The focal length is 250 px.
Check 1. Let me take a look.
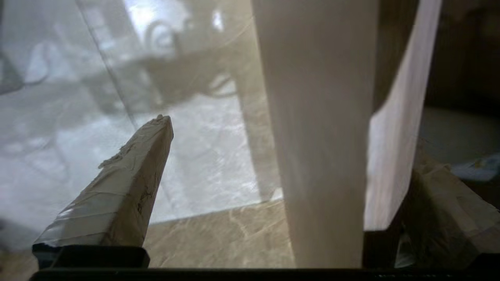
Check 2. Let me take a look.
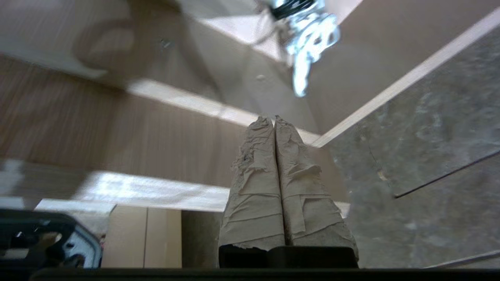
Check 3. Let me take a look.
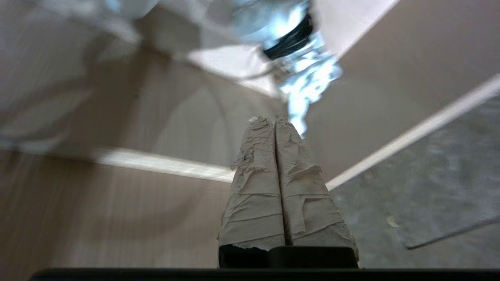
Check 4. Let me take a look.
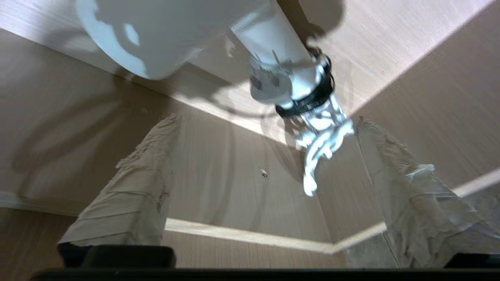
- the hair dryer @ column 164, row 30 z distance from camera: 132mm.
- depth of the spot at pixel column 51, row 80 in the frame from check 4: 182mm.
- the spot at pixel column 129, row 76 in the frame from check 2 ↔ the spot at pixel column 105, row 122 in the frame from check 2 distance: 42mm.
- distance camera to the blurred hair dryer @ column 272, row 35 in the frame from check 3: 182mm.
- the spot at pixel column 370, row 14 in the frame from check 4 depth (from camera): 201mm.
